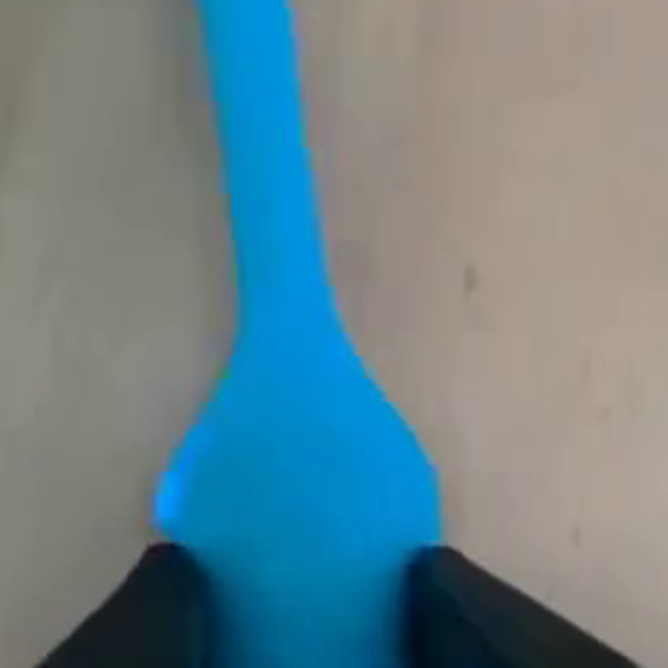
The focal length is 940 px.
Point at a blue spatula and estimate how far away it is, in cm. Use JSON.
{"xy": [299, 484], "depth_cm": 9.4}
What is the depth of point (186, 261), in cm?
9.6
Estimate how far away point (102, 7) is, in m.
0.098
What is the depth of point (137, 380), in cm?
9.5
